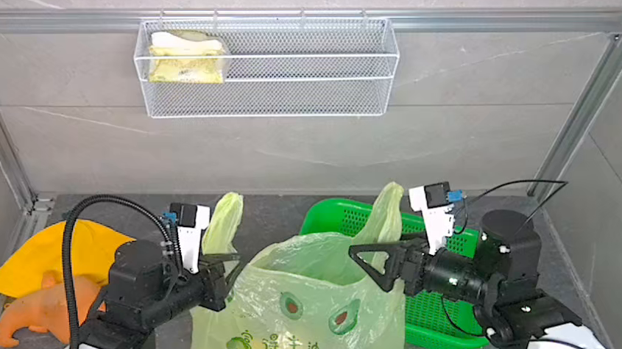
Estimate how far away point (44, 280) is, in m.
1.027
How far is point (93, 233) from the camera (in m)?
1.127
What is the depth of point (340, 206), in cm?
108.0
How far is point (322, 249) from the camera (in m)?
0.857
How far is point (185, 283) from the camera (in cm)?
70.1
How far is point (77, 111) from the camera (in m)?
1.093
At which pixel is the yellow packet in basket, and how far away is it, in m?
(190, 62), 0.884 m
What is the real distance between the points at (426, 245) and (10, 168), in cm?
90.4
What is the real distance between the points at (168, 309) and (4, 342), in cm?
47.5
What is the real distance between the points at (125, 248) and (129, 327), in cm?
9.6
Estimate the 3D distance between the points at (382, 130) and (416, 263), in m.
0.525
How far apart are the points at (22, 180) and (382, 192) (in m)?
0.841
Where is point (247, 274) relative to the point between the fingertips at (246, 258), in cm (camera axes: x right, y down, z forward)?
0.1, 2.4, -0.8
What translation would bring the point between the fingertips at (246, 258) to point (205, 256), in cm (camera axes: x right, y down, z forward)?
-5.7, -0.5, -5.5
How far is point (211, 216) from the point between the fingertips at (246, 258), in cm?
10.4
